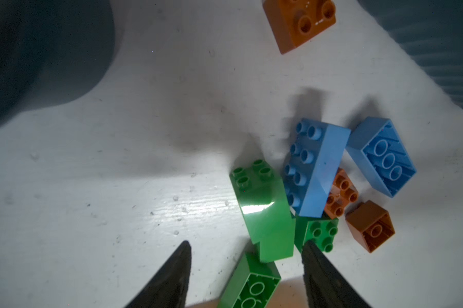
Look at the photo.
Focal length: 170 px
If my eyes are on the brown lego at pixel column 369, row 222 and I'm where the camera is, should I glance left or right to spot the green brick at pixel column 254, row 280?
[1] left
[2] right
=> [1]
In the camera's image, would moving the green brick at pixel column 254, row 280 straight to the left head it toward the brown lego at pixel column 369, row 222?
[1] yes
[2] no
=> [2]
